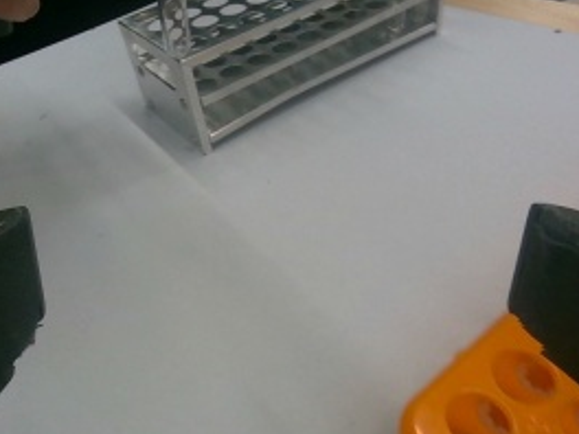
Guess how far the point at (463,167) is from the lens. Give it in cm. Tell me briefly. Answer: Along the camera's viewing axis, the point at (463,167) is 30.5 cm out.
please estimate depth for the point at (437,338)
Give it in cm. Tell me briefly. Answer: From where the picture was taken, the point at (437,338) is about 22.2 cm away.
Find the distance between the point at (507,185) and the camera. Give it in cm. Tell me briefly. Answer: The camera sees the point at (507,185) at a depth of 29.1 cm.
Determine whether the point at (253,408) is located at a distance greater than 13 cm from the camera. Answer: Yes.
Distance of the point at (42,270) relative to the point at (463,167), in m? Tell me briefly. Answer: The distance from the point at (463,167) to the point at (42,270) is 0.263 m.
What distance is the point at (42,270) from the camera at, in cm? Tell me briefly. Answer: The camera sees the point at (42,270) at a depth of 27.2 cm.
